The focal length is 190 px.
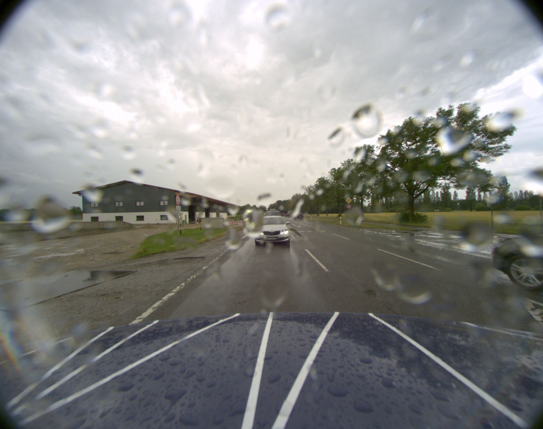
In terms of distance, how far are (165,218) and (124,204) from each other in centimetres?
1020

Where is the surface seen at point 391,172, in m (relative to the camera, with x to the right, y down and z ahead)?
(15.15, -5.24, 24.29)

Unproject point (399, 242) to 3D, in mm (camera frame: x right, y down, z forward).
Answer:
(6848, 1502, 10245)

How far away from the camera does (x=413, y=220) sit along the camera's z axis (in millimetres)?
22963

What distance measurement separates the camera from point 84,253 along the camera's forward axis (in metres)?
12.1

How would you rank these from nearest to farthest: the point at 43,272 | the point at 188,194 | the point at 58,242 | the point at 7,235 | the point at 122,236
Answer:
the point at 43,272, the point at 58,242, the point at 122,236, the point at 7,235, the point at 188,194

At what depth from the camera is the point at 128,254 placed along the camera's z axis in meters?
11.0

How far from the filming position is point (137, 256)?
9192 millimetres

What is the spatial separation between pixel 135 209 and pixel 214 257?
4899 centimetres

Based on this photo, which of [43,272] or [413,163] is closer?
[43,272]

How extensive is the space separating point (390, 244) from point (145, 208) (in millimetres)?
51505

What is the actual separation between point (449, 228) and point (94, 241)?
31894mm

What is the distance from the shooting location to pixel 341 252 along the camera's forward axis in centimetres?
777

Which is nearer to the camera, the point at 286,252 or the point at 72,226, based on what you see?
the point at 286,252

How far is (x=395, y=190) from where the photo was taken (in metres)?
24.3

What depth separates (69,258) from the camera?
10.5 metres

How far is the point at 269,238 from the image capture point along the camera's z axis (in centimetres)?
920

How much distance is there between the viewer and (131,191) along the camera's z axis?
152ft

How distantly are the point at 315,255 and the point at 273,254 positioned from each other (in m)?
1.66

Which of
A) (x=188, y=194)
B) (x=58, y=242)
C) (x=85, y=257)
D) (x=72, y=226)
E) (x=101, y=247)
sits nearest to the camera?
(x=85, y=257)

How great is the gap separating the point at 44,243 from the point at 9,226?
27.3 metres

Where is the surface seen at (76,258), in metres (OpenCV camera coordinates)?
(-10.55, 2.38, 10.43)
